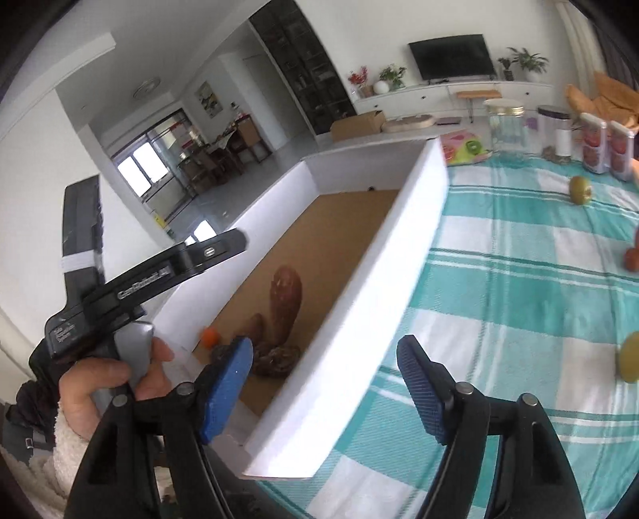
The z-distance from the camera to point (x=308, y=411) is 151 mm.
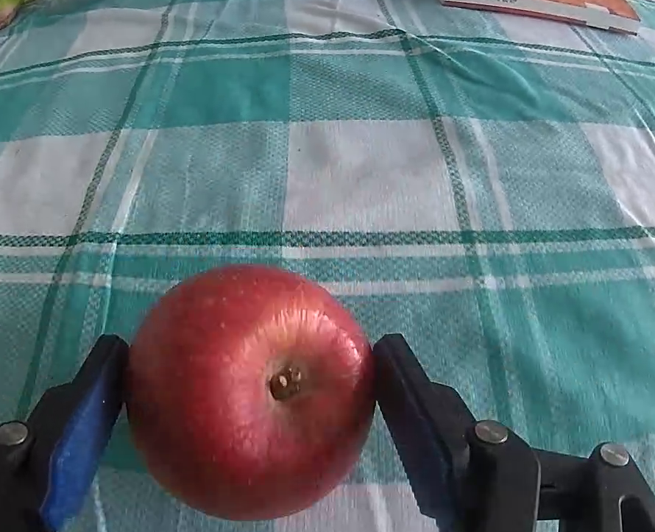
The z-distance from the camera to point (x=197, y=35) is 284 mm.
